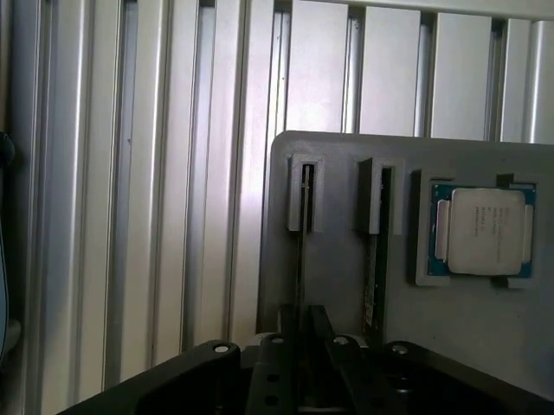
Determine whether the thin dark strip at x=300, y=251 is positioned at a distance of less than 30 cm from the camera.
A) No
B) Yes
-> B
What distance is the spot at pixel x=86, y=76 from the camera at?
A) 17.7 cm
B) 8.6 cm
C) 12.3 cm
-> A
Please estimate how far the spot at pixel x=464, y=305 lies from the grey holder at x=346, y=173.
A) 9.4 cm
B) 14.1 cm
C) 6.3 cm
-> A
